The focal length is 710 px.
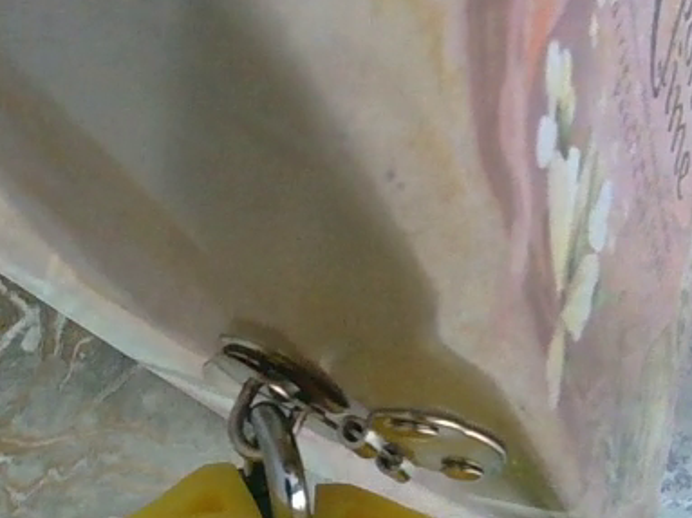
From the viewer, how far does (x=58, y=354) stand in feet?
0.404

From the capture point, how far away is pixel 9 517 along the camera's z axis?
118mm

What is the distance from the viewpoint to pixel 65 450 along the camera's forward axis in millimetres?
127

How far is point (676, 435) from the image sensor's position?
0.630 m

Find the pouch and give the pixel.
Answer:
(539,92)

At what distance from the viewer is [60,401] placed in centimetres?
12.5

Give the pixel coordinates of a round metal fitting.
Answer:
[284, 369]

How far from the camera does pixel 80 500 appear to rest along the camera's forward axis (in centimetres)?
13.2

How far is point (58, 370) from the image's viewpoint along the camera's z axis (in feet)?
0.406
